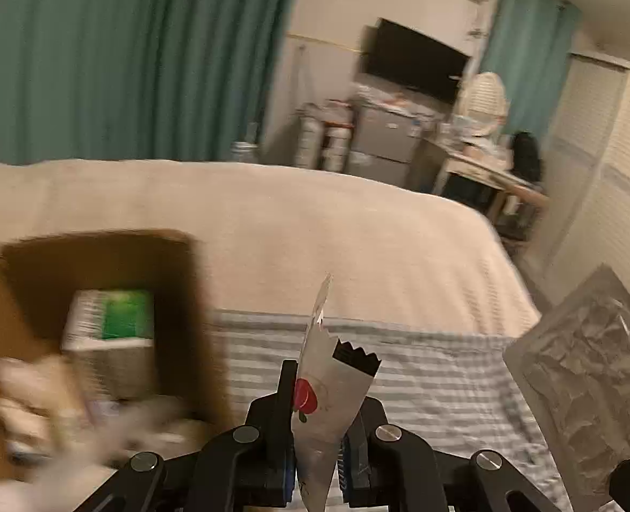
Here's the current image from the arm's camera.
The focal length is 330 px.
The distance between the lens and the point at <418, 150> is 223cm.
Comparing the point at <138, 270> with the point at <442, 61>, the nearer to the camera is the point at <138, 270>.
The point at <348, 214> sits 58cm from the camera.
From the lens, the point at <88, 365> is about 24cm away.
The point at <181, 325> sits 36cm from the camera.
